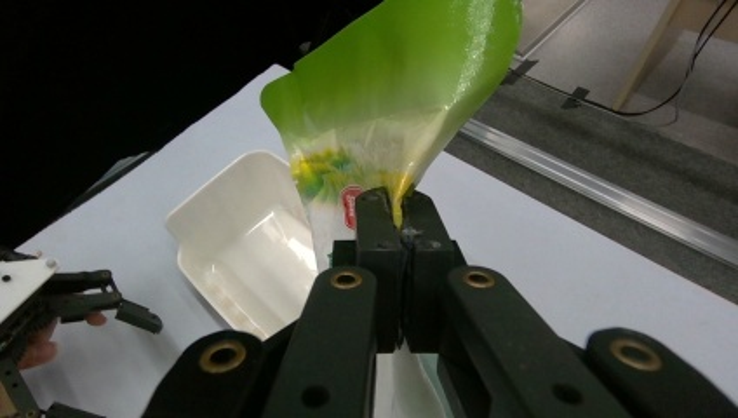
The z-distance from the camera to the bag at (390, 105) is 0.116 m.
The segment joining point (719, 235) and the bag at (390, 105) has a length of 1.366 m.
Of point (413, 143) and point (700, 305), the one nearer the lens is point (413, 143).
The distance from the camera to point (258, 253) is 0.431 m.
